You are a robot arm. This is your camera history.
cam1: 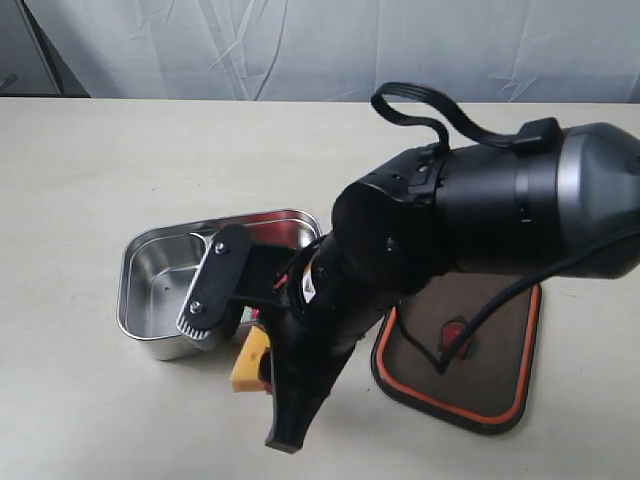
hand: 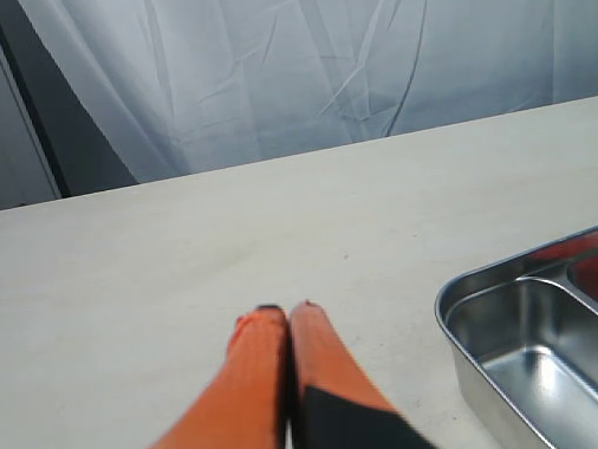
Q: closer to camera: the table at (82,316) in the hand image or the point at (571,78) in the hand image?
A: The table at (82,316) in the hand image
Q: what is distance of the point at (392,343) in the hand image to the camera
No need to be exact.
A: 39 cm
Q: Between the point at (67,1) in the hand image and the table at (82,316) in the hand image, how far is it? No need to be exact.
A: 42 cm
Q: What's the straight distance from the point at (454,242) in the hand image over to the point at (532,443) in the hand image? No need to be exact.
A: 23 cm
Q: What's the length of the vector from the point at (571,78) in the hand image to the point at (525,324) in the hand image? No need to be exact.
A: 52 cm
